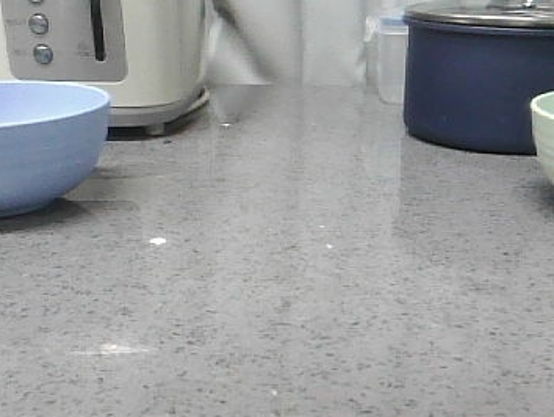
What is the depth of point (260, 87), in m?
0.880
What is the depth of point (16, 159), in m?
0.381
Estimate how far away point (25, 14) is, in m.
0.543
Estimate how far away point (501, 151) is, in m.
0.540
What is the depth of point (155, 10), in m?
0.555
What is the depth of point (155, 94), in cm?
57.5
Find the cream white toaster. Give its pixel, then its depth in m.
(115, 10), 0.542 m
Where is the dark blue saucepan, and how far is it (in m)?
(478, 65), 0.528 m
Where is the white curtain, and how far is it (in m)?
(290, 3), 0.836 m
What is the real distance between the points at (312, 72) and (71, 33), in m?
0.331
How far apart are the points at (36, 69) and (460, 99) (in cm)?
30.5
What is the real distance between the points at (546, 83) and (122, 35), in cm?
29.9
